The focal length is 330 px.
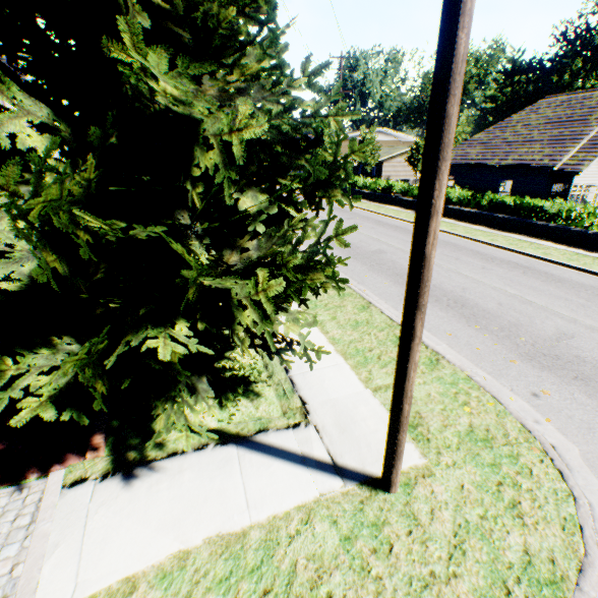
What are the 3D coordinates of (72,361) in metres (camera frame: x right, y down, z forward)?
(-1.75, 0.48, 2.60)

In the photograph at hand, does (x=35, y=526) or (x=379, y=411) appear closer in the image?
(x=35, y=526)

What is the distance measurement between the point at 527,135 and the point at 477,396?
23.1 m

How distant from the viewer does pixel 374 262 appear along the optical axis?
1268 centimetres

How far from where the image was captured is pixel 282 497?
12.7 ft

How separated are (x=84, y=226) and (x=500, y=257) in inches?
579

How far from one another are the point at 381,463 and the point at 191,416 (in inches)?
114

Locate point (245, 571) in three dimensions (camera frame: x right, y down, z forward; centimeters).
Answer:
(-51, 263, 322)

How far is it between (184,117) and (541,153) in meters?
23.3

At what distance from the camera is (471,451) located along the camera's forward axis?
4421mm

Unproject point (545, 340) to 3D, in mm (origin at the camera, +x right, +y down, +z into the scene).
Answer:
(5622, 932, 7233)

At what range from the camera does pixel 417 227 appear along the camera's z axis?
2.68 m

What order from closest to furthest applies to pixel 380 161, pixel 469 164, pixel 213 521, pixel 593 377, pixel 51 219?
pixel 51 219 → pixel 213 521 → pixel 593 377 → pixel 469 164 → pixel 380 161

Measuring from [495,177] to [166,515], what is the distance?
25.3m

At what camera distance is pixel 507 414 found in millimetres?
5026

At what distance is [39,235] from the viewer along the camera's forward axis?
2.42 m

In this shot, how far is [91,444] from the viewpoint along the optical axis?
460 cm

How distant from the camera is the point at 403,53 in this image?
6563 centimetres

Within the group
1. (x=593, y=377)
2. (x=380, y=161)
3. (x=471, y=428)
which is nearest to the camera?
(x=471, y=428)

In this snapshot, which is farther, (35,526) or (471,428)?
(471,428)

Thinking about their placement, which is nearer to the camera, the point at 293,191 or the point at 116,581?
the point at 116,581

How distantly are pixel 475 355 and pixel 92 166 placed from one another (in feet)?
23.3

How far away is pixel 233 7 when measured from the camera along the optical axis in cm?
321
